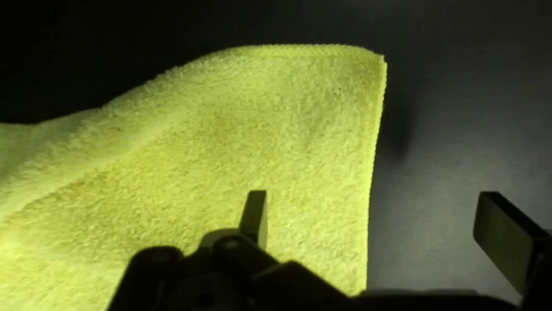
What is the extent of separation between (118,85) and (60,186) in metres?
0.057

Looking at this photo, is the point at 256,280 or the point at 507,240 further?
the point at 507,240

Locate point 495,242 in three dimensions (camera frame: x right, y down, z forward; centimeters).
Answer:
(8.1, 3.2, 14.0)

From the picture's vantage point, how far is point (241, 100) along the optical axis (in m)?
0.193

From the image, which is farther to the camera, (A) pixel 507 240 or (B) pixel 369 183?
(B) pixel 369 183

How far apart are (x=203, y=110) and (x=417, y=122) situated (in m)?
0.109

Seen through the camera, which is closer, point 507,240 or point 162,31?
point 507,240

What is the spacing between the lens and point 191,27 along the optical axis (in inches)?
7.64

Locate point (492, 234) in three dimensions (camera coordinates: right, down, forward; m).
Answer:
(0.081, 0.030, 0.143)

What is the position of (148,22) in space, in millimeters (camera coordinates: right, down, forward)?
(-62, -65, 195)

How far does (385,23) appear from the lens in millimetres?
187

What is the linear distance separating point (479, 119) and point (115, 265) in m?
0.202

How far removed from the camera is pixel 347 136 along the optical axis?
191mm

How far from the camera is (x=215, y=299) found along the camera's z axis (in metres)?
0.116

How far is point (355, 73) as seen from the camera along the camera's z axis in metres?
0.187

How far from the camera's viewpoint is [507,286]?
0.704 feet

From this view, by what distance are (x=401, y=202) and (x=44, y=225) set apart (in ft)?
0.600

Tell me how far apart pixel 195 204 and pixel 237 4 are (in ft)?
0.332

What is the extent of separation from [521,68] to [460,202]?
0.075m

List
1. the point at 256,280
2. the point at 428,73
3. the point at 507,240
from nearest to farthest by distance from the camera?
the point at 256,280, the point at 507,240, the point at 428,73

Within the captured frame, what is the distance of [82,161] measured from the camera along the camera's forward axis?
194 mm

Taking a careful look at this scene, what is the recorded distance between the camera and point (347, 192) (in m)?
0.196

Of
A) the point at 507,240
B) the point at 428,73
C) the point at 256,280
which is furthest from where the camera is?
the point at 428,73
